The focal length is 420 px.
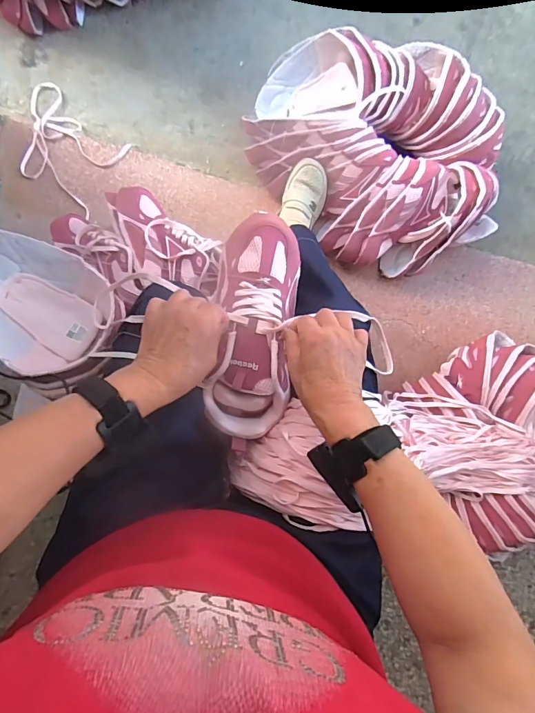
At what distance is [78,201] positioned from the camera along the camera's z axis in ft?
2.93

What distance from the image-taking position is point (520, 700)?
230 millimetres

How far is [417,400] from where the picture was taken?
0.80 m

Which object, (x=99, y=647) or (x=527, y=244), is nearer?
(x=99, y=647)

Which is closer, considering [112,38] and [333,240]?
[333,240]

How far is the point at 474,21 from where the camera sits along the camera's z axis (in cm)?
116.2

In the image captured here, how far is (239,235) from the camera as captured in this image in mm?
499

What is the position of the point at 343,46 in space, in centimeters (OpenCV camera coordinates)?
(16.2, -66.1, 89.9)

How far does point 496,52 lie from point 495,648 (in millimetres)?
1445

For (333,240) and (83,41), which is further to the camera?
(83,41)

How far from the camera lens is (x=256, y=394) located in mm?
467

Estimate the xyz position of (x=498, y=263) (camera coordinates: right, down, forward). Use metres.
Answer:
(0.549, -0.221, 1.003)

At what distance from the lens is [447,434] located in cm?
74.5

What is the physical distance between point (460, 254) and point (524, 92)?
1.847 ft

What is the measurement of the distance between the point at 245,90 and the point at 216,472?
3.047 ft

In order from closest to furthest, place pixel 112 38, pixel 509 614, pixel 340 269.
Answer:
pixel 509 614, pixel 340 269, pixel 112 38

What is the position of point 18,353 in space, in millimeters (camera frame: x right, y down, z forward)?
(-313, -4, 529)

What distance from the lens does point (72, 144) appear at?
2.990 ft

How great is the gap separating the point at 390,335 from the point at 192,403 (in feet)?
2.01

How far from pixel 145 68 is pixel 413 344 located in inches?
35.71

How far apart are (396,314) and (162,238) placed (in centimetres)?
54.0

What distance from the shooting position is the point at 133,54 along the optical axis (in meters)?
1.02

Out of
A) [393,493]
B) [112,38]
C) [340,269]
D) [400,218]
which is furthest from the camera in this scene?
[112,38]
